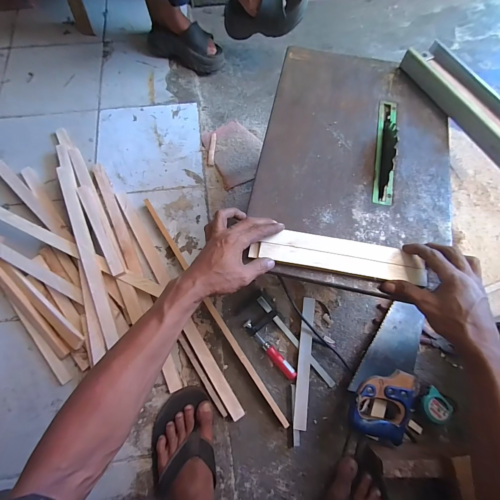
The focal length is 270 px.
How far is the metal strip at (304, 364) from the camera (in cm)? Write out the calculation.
Edges: (309, 298), (299, 431)
True size ≈ 28.8 cm
Size in pixels = sqrt((309 - 299)^2 + (431 - 298)^2) = 133 px
Distance from the camera = focal length * true size / size in pixels = 270 * 28.8 / 133 = 58.5 cm
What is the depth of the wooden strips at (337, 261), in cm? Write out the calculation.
Edges: (250, 245), (427, 276)
True size ≈ 27.2 cm
Size in pixels = sqrt((427 - 250)^2 + (276 - 245)^2) = 180 px
Distance from the camera = focal length * true size / size in pixels = 270 * 27.2 / 180 = 40.8 cm
